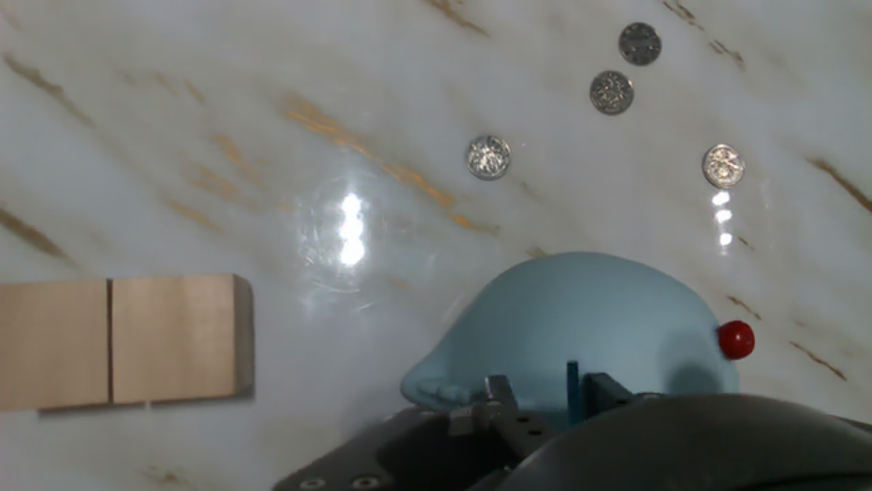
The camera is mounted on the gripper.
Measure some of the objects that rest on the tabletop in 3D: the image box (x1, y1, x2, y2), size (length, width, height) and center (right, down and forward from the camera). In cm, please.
1. wooden block: [112, 274, 253, 404], [5.0, 4.9, 4.9], [-10.8, 4.0, 27.8] cm

